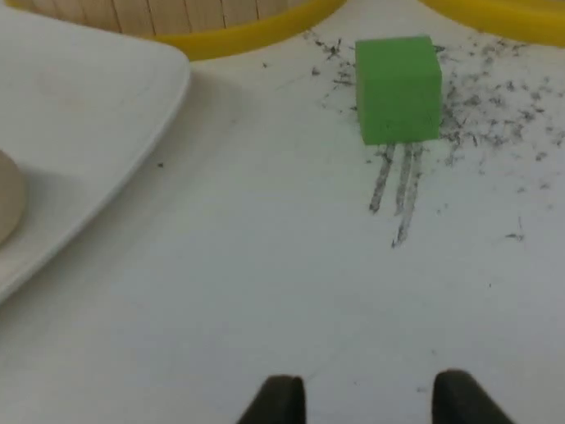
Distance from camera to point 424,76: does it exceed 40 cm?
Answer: Nope
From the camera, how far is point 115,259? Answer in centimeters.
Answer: 30.2 cm
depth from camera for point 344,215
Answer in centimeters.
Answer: 31.0 cm
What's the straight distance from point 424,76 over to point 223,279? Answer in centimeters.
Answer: 12.4 cm
